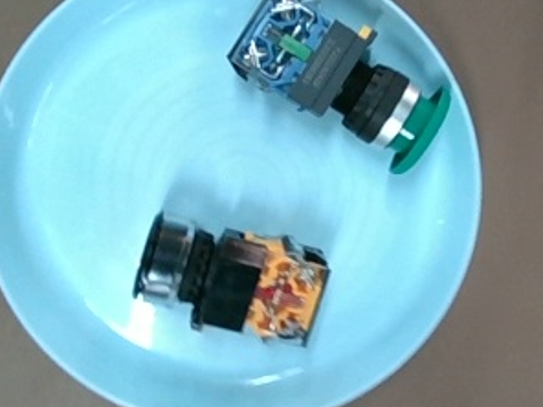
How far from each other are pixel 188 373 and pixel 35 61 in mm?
132

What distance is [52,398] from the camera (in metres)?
0.302

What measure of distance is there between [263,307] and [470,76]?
124mm

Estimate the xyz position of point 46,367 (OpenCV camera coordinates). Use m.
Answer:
(-0.088, 0.065, 0.300)

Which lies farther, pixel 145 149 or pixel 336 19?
pixel 145 149

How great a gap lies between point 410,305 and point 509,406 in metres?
0.071

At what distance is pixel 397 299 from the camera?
0.294 metres

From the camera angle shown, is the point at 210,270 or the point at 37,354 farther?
the point at 37,354

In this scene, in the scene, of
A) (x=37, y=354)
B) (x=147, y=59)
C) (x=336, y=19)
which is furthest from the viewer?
(x=37, y=354)

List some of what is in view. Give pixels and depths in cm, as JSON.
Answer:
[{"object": "orange switch", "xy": [237, 281], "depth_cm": 26.4}, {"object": "green switch", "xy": [336, 77], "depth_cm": 25.2}]

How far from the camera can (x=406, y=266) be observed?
29.3 cm

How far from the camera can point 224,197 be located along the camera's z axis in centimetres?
28.9

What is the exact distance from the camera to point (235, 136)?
28.5 centimetres

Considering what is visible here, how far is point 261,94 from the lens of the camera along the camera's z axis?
0.282 m

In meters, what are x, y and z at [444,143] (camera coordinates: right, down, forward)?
(0.069, -0.024, 0.276)

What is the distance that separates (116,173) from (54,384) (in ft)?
0.293

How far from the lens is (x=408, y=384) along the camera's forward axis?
1.000 ft

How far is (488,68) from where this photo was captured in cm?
28.2
